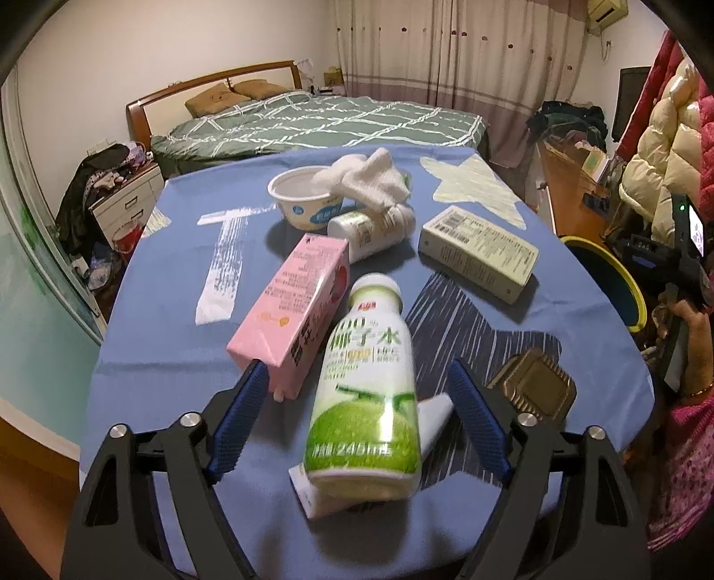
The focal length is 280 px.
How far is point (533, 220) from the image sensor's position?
0.346 m

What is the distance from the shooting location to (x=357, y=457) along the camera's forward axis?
9.1 centimetres

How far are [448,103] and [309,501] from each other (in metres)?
3.311

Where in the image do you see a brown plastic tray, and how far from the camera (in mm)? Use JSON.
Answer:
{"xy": [533, 388], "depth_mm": 152}

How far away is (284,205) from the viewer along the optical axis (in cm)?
27.8

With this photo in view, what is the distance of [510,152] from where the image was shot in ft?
7.577

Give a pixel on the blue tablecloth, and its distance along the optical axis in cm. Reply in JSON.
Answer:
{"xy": [155, 357], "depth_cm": 19.5}

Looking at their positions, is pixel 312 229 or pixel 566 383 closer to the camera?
pixel 566 383

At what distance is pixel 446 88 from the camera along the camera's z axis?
88.00 inches

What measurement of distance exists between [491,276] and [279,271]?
0.613 ft

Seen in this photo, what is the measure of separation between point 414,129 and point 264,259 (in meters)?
1.369

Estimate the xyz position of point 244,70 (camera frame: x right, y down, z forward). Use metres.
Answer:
(-1.061, -2.164, 1.835)

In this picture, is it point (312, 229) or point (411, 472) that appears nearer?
point (411, 472)

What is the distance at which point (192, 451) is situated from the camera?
0.183ft

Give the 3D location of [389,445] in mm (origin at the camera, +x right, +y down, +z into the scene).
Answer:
(14, 58, 93)

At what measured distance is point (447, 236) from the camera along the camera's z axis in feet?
0.838

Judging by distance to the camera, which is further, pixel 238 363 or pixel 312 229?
pixel 312 229

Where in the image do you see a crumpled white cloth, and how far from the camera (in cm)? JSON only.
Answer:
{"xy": [362, 179], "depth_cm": 26.3}

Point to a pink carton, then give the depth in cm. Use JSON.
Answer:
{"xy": [289, 312], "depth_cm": 16.8}

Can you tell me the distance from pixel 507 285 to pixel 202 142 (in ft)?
5.745

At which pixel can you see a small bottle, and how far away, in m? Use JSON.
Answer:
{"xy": [362, 232], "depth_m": 0.244}

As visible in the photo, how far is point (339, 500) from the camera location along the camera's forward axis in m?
0.118

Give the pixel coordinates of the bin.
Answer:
(625, 277)
